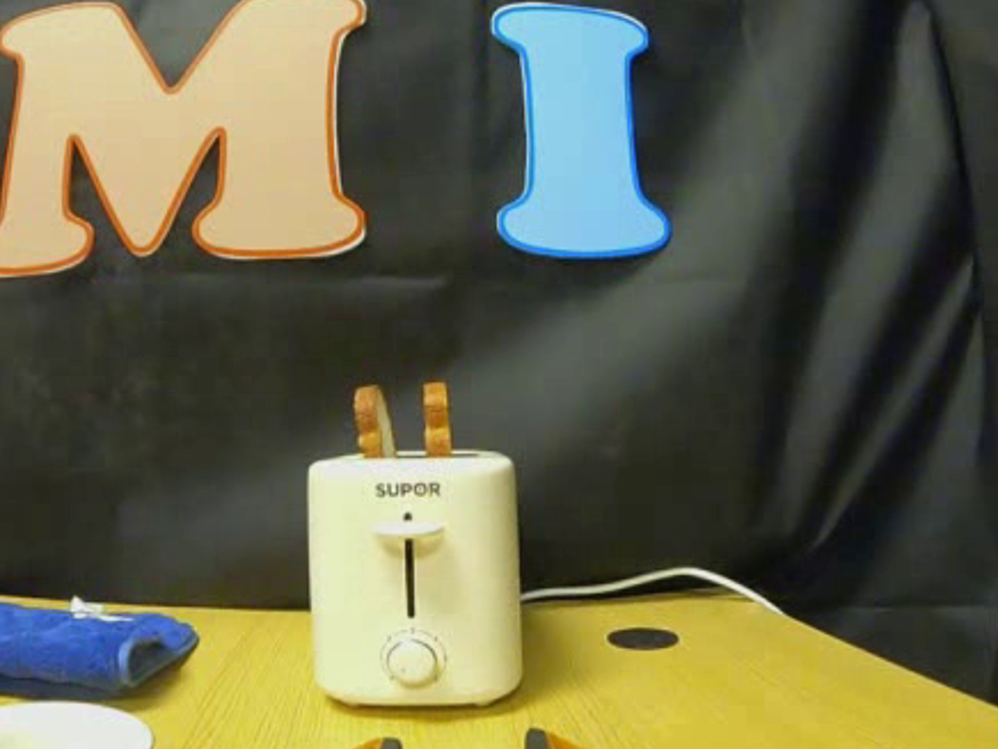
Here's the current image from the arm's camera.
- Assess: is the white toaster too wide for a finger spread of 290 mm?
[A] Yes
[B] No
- B
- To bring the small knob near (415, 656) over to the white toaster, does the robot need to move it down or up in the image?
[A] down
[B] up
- B
